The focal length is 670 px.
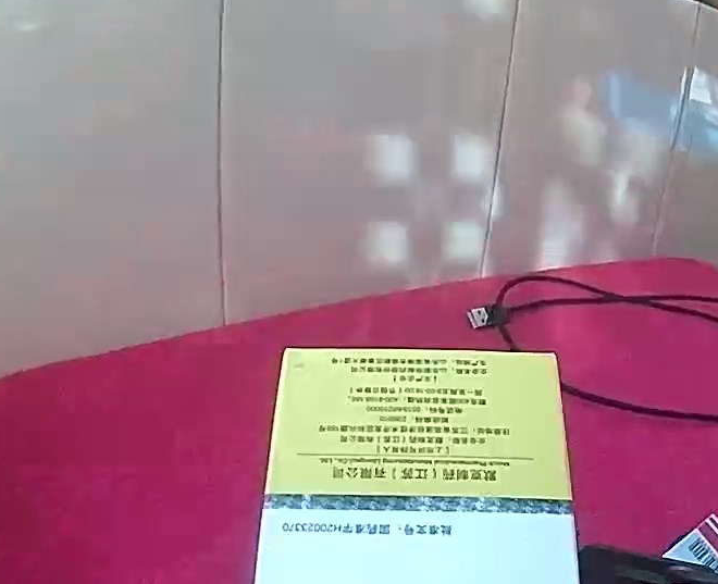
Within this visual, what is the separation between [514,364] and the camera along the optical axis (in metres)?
0.129

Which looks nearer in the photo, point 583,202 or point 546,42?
point 546,42

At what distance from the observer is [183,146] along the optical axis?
14.28 inches

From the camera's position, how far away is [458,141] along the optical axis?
1.464 ft

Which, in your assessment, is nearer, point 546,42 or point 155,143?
point 155,143

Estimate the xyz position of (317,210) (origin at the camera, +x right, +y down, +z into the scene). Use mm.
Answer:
(-26, -52, 418)

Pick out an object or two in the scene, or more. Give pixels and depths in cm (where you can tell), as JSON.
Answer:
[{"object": "USB cable", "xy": [681, 299]}, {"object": "crimson towelling cloth", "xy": [120, 497], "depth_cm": 26.9}]

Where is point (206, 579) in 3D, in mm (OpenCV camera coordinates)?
(-60, 105, 231)

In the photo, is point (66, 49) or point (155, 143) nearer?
point (66, 49)

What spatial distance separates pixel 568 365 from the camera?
38.4 centimetres

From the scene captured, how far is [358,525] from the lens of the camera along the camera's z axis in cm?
10.9

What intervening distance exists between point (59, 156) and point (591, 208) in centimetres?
39.6

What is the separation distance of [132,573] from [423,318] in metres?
0.254

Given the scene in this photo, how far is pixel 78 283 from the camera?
361 mm

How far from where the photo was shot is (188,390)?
1.138ft

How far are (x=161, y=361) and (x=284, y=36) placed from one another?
19.8 centimetres

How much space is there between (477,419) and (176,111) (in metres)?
0.291

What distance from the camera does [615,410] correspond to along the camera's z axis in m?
0.344
